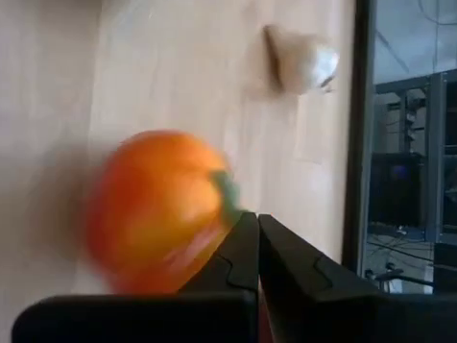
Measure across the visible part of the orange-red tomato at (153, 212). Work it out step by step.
Physical size ≈ 5.5 cm
Edges: (88, 212), (226, 212)
Size in pixels = 226 - 88 = 138 px
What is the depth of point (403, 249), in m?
2.770
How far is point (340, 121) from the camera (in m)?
0.357
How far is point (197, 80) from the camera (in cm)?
20.4
